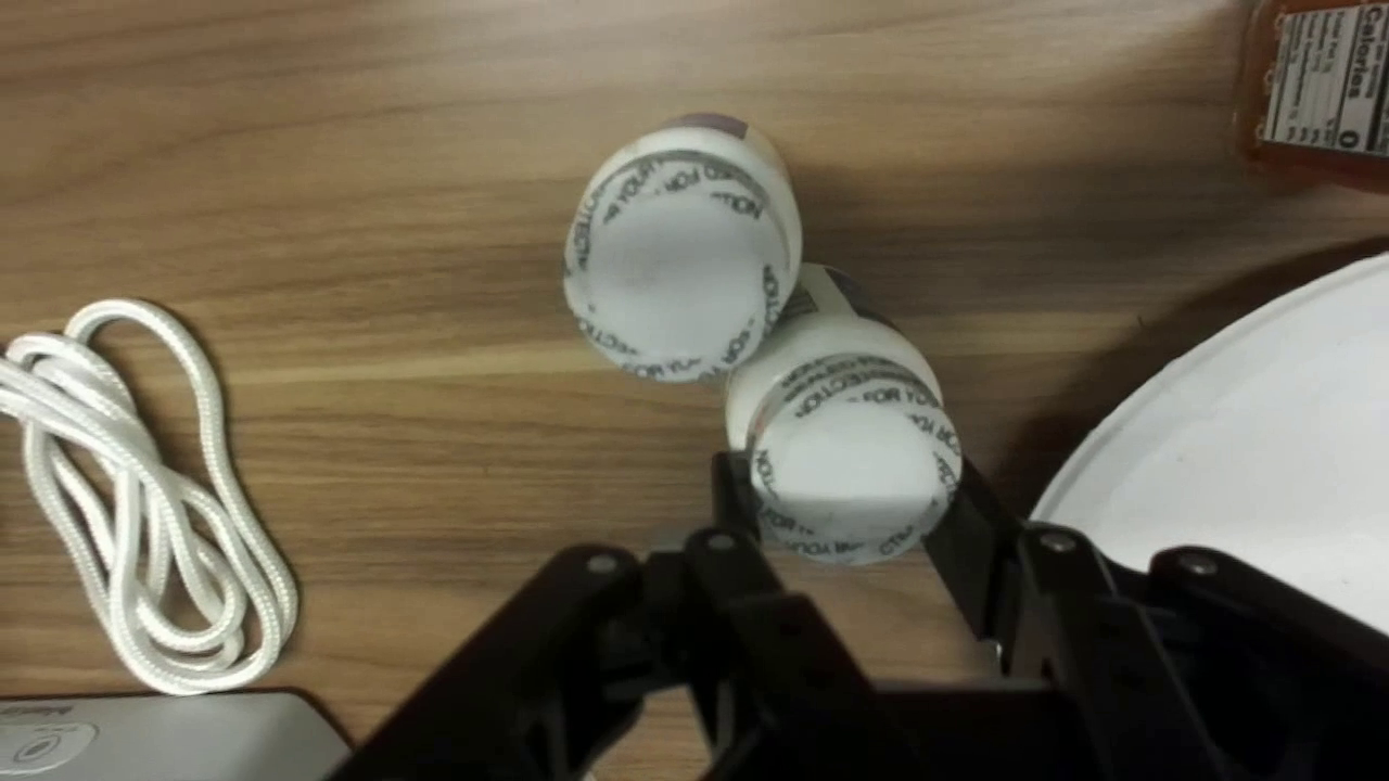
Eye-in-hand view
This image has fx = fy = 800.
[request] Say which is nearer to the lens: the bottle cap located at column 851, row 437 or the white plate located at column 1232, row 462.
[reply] The bottle cap
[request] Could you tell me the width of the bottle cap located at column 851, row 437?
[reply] 3.8 centimeters
